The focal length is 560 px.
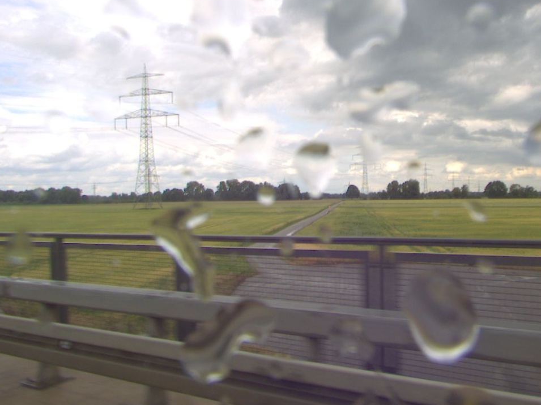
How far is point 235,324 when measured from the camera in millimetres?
25342

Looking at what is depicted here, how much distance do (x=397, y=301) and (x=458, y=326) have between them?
2296 cm

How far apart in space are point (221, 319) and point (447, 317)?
11.0 metres

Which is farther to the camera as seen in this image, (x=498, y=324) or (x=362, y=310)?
(x=362, y=310)

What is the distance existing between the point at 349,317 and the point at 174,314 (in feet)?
27.3

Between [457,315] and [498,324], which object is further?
[457,315]

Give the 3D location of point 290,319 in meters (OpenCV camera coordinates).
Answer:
(1.02, 5.34, 26.28)

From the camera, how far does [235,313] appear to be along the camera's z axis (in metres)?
27.5

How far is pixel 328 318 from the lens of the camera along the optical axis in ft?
87.3

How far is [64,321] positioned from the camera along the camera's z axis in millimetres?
6340

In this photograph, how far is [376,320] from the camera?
26332mm

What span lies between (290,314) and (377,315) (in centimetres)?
429

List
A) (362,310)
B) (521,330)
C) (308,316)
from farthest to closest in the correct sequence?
(362,310), (308,316), (521,330)

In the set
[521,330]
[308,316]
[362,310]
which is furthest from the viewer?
[362,310]

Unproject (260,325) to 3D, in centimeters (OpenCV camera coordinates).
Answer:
(-40, 531, 2505)

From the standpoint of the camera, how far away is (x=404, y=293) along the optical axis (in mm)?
3878

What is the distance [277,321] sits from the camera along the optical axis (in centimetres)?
2583

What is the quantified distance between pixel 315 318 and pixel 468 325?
7213 millimetres

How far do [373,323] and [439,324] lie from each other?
124 inches

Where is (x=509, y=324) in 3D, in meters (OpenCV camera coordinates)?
(11.22, 5.47, 24.98)

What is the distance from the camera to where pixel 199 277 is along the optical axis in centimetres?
513

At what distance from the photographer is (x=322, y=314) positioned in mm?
27246
